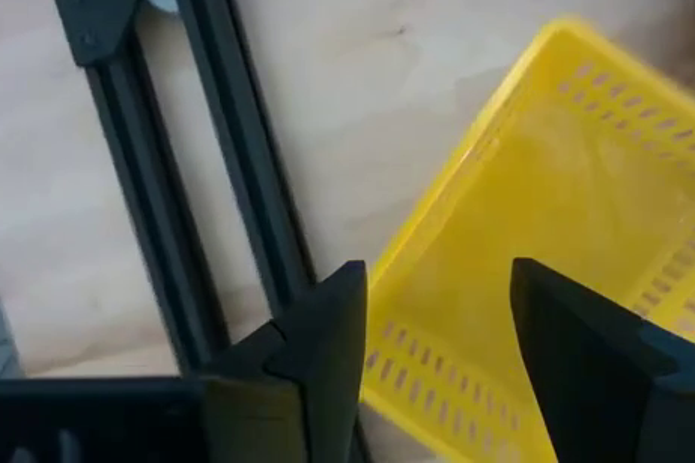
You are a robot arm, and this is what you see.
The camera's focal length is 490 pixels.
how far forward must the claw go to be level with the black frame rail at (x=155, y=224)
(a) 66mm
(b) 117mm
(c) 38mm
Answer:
(b) 117mm
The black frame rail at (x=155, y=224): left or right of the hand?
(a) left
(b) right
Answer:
(a) left
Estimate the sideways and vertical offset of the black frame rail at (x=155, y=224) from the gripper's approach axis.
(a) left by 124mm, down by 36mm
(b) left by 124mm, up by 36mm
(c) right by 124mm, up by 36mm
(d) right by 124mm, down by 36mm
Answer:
(a) left by 124mm, down by 36mm
